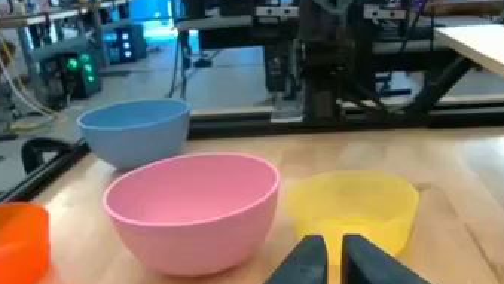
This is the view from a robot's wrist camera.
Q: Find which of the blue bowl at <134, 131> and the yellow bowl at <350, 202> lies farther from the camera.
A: The blue bowl
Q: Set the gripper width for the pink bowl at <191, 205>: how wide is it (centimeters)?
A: 12.3 centimeters
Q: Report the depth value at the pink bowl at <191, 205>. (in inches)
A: 18.6 inches
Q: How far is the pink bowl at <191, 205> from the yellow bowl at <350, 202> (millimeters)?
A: 157 millimeters
